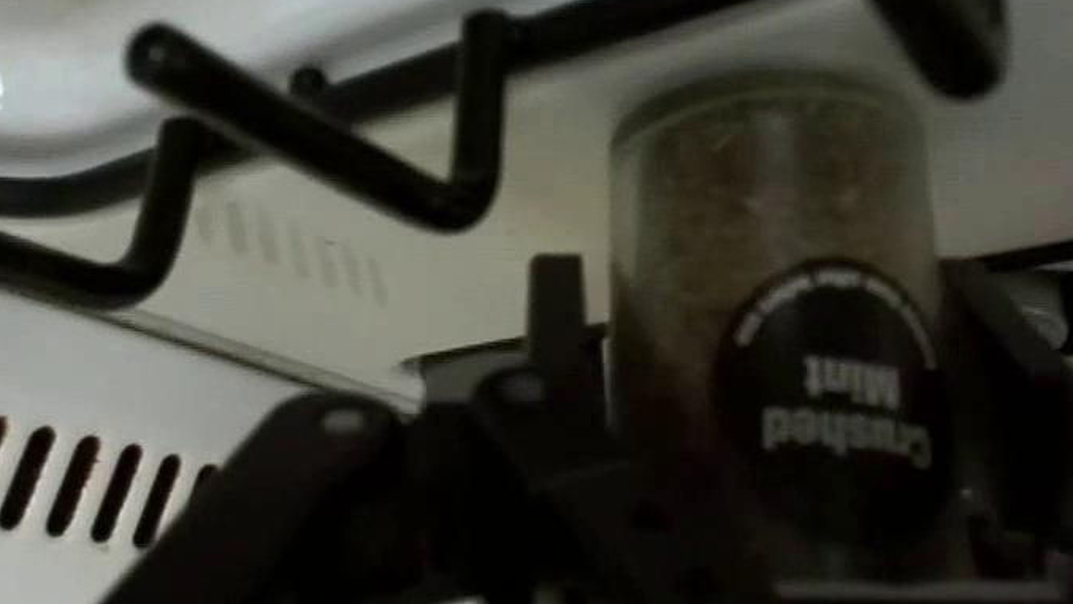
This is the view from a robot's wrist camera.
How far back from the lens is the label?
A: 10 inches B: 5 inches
B
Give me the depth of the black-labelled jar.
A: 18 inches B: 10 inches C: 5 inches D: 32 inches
C
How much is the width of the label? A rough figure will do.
1 inch
